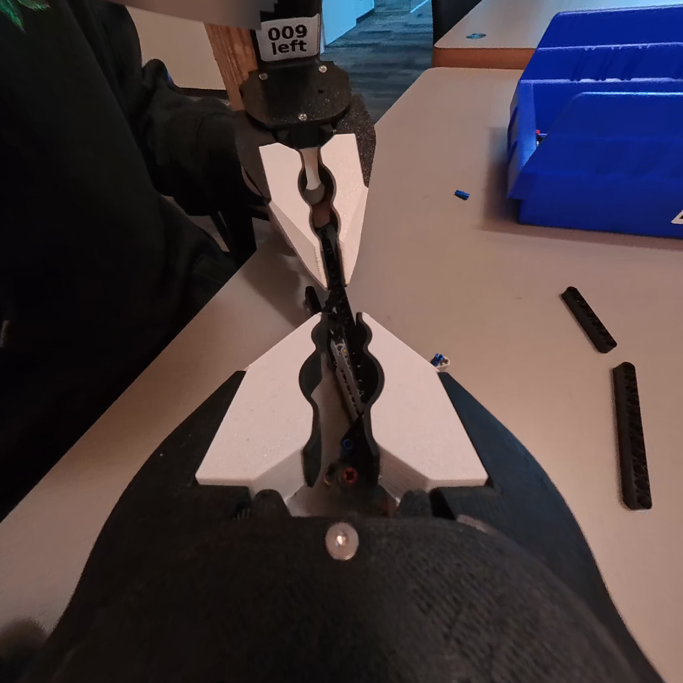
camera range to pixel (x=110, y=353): 22 cm.
